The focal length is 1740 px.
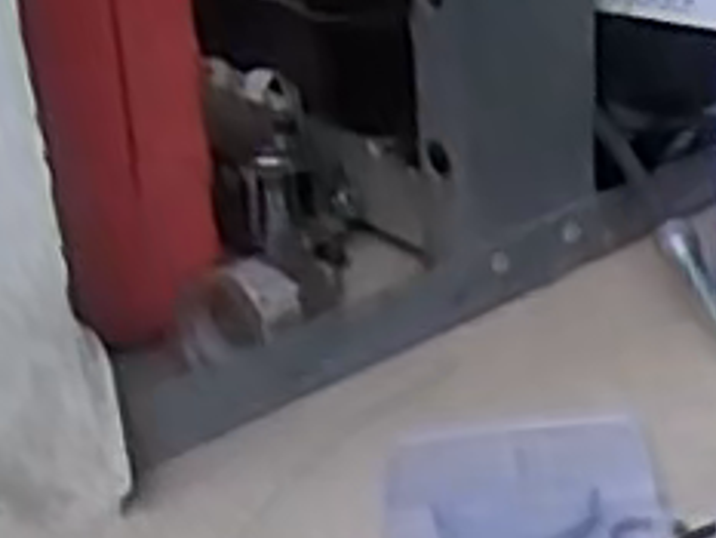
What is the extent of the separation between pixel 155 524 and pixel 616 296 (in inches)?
14.16

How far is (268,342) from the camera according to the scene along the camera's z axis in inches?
41.83

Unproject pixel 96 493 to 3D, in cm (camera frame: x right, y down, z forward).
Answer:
(-14.1, 12.2, 96.4)

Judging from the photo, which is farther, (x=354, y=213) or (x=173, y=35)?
(x=354, y=213)

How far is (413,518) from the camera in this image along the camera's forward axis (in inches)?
37.57

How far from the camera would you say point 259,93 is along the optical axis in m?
1.456

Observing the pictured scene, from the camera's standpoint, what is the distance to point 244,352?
1.056 m

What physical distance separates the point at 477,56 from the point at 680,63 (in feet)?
0.523

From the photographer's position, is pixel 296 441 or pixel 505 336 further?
pixel 505 336

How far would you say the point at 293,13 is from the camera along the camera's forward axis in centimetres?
139.6

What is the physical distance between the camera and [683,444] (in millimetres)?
1008

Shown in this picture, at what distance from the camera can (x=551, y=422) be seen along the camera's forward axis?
1024 mm

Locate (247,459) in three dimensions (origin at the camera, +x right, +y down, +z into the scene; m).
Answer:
(-0.063, 0.110, 1.010)

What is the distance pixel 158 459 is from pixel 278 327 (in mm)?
113

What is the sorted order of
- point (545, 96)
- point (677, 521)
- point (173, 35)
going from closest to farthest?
point (677, 521)
point (173, 35)
point (545, 96)

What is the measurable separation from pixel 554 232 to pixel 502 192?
0.165 ft

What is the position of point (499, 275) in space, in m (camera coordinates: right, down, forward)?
(0.095, 0.004, 1.175)

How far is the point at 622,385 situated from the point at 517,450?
0.099 m

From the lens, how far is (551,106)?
118.3cm

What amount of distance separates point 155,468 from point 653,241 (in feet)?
1.298

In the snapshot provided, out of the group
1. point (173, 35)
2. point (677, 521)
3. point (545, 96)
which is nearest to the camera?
point (677, 521)

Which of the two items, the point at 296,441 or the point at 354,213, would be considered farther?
the point at 354,213

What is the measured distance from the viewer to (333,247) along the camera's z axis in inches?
48.61
